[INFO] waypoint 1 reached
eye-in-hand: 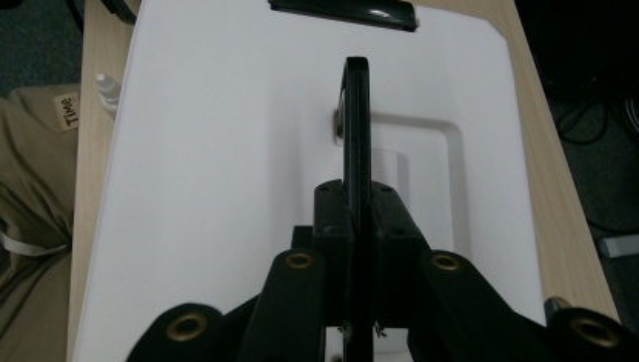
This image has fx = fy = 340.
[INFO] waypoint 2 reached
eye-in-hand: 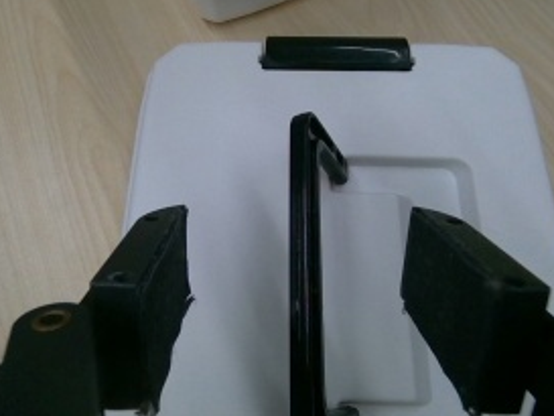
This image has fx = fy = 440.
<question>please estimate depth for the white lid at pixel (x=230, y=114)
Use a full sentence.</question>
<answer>The white lid at pixel (x=230, y=114) appears at a camera distance of 20.5cm.</answer>
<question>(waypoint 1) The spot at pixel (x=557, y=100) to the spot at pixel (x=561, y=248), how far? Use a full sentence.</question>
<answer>In the real scene, the spot at pixel (x=557, y=100) and the spot at pixel (x=561, y=248) are separated by 134.0cm, point to point.</answer>
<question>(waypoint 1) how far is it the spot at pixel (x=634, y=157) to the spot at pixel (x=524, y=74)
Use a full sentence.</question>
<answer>The segment joining the spot at pixel (x=634, y=157) and the spot at pixel (x=524, y=74) has a length of 146.1cm.</answer>
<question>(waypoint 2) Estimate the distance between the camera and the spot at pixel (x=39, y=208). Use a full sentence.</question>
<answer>Seen from the camera, the spot at pixel (x=39, y=208) lies at a depth of 21.1cm.</answer>
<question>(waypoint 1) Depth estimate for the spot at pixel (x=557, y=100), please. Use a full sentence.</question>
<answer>The spot at pixel (x=557, y=100) sits 145.5cm from the camera.</answer>
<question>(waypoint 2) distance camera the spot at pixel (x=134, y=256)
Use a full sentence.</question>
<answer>The spot at pixel (x=134, y=256) is at a depth of 7.9cm.</answer>
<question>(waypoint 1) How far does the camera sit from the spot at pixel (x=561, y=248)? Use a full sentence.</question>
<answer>By my estimate, the spot at pixel (x=561, y=248) is 42.0cm from the camera.</answer>
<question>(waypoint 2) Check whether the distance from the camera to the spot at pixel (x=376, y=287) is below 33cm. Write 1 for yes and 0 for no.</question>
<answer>1</answer>
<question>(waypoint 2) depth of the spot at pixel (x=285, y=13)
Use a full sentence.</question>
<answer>The spot at pixel (x=285, y=13) sits 25.2cm from the camera.</answer>
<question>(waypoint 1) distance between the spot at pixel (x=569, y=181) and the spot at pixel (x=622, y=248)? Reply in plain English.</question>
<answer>Straight-line distance, the spot at pixel (x=569, y=181) to the spot at pixel (x=622, y=248): 122.0cm.</answer>
